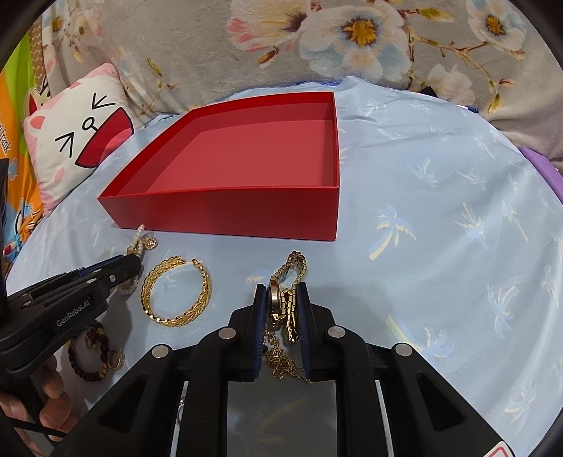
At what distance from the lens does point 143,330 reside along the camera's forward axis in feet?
0.405

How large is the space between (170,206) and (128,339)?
0.361ft

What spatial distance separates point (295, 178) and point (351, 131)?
12.8 centimetres

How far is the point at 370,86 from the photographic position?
319mm

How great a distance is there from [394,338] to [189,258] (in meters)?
0.157

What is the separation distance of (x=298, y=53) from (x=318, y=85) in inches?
3.36

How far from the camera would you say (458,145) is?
8.57 inches

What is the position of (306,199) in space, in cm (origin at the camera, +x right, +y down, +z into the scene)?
(1.5, -1.7, 13.1)

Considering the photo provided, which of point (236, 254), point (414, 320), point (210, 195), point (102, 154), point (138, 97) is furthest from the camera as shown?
point (138, 97)

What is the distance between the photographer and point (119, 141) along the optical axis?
41.3cm

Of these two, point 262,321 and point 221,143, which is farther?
point 221,143

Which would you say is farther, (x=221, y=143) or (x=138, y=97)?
(x=138, y=97)

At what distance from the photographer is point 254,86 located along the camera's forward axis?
0.427 meters

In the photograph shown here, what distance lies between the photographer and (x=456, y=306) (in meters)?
0.104

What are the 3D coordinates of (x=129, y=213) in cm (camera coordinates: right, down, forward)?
(-15.1, -1.6, 18.0)

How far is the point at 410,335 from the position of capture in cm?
10.1

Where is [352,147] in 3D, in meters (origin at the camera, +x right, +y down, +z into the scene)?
(0.085, -0.097, 0.241)

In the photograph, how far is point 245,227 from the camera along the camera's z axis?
0.163 meters

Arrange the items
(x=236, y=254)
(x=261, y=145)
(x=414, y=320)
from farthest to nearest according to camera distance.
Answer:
1. (x=261, y=145)
2. (x=236, y=254)
3. (x=414, y=320)

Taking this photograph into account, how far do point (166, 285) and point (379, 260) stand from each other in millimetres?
158

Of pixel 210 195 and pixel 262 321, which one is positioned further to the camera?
pixel 210 195

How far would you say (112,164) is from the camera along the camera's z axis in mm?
373

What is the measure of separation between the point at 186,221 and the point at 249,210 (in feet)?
0.205
